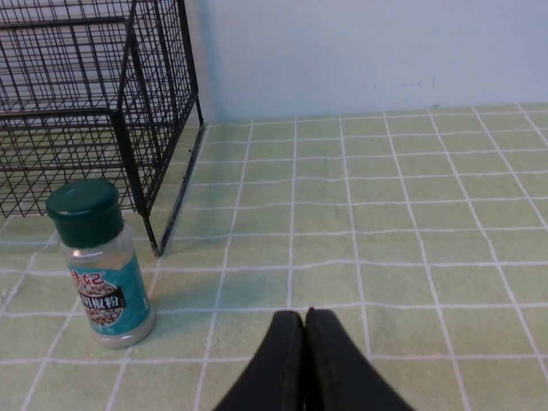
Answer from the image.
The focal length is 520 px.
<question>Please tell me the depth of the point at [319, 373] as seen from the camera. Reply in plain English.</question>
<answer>The picture puts the point at [319, 373] at a depth of 0.087 m.</answer>
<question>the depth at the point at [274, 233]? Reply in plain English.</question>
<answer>Relative to the camera, the point at [274, 233] sits at a depth of 0.410 m.</answer>
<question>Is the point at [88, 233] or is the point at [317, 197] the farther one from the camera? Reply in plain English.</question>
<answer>Of the point at [88, 233] and the point at [317, 197], the more remote from the camera is the point at [317, 197].</answer>
